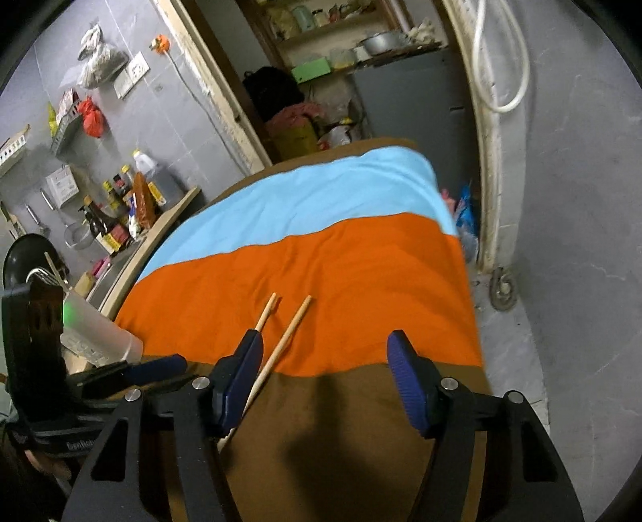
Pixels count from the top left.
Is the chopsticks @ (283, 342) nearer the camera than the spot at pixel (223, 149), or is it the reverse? chopsticks @ (283, 342)
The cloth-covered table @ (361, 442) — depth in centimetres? 11.3
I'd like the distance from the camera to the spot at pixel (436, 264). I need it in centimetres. 19.0
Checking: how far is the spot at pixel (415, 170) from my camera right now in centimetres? 27.9
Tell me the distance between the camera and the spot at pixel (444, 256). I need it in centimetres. 20.0
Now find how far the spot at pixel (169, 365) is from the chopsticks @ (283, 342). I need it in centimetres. 10.7
